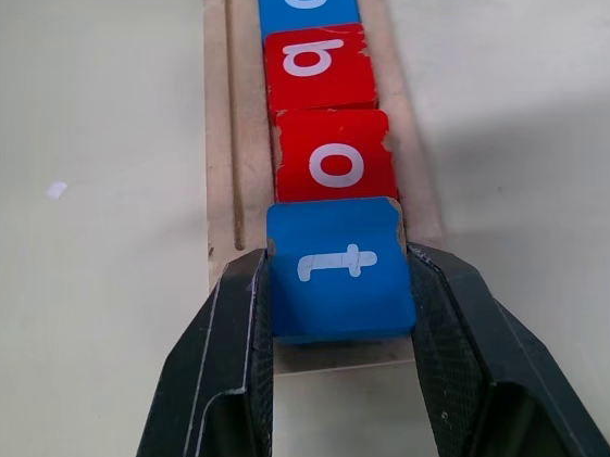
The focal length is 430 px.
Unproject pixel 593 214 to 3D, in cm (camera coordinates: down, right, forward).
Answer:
(-0.4, 7.7, 11.5)

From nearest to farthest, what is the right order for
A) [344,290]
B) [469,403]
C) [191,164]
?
[469,403] < [344,290] < [191,164]

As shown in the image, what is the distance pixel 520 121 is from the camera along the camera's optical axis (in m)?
0.127

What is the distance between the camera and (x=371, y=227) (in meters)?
0.095

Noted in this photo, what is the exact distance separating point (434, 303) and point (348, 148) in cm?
5.0

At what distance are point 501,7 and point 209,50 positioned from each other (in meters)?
0.099

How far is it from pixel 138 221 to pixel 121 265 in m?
0.013

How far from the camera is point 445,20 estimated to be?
145mm

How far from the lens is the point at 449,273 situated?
0.078 meters

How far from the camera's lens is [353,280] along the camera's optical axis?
0.089 m

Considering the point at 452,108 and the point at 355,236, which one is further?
the point at 452,108

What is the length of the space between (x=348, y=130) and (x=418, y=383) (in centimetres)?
6.5

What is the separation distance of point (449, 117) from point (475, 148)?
13mm

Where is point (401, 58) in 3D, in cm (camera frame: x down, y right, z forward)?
(-5.5, 3.1, 13.8)

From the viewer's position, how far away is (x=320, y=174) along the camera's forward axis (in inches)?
4.21

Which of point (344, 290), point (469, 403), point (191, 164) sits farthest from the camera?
point (191, 164)

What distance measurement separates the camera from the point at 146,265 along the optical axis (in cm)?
11.4

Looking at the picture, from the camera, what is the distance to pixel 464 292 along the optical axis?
0.237 ft

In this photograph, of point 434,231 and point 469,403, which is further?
point 434,231

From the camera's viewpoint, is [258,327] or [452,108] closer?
[258,327]

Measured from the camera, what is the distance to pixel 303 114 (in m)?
0.117

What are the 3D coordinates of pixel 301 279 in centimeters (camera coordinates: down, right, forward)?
(1.1, -0.1, 9.1)

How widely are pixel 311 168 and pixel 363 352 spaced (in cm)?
4.6
